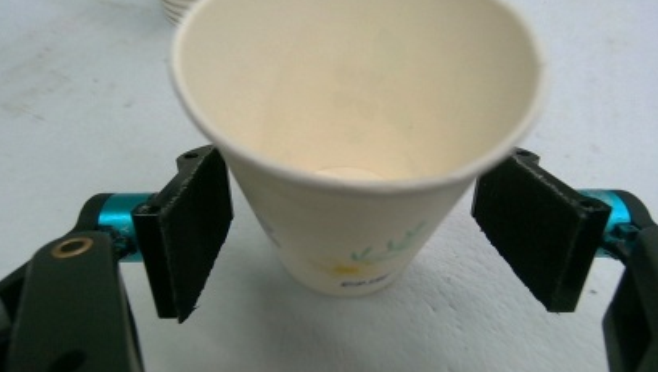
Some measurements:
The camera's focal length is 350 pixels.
What is the distance between the camera and the point at (148, 200), in cm? Format: JSON

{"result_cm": 7.2}

distance camera the point at (116, 211)
(in cm) Format: JSON

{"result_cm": 7.6}

please estimate depth for the point at (108, 65)
(in cm) Format: JSON

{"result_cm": 19.6}

Which one is less deep in the scene, the point at (575, 128) or the point at (552, 261)? Format: JSON

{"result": "point at (552, 261)"}

